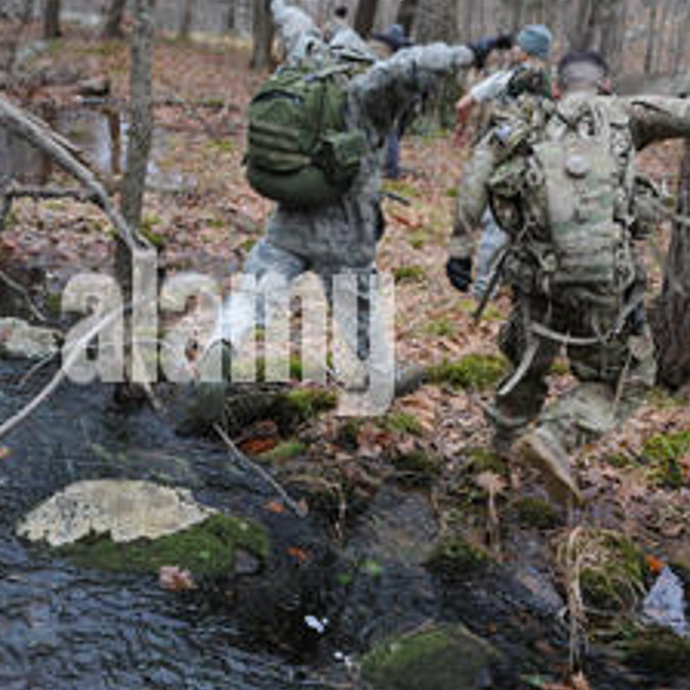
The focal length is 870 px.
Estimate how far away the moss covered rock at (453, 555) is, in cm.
510.2
